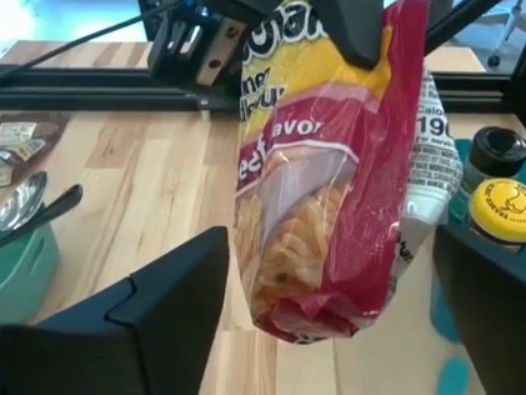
**Question:** If this photo were printed and then turned round through a half circle, which side would the teal bin at <3, 286> be on, left or right?
**Answer:** right

**Question:** Swinging the camera to the right, is the teal bin at <3, 286> lost from view later or earlier than the middle of the current shot?
**Answer:** earlier

